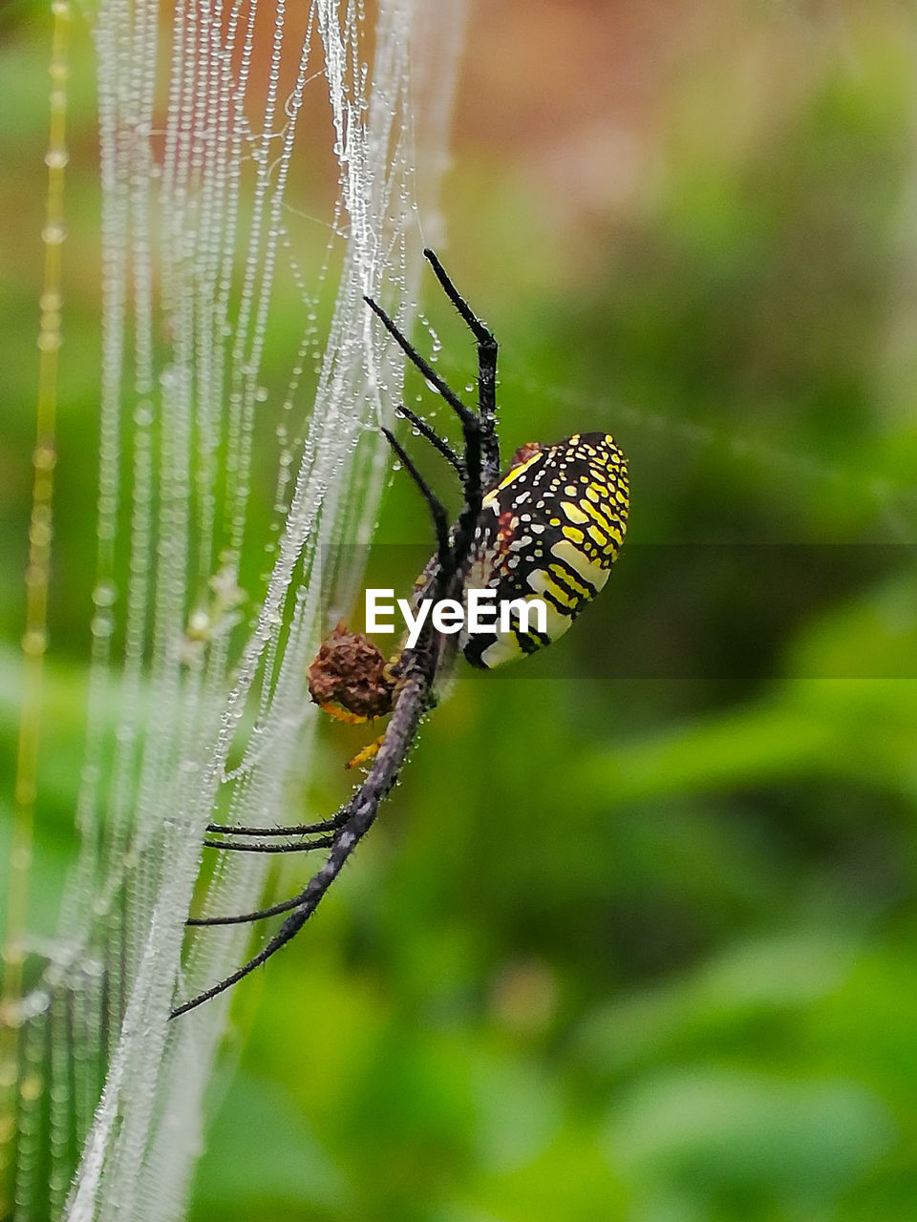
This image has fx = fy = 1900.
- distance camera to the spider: 14 cm
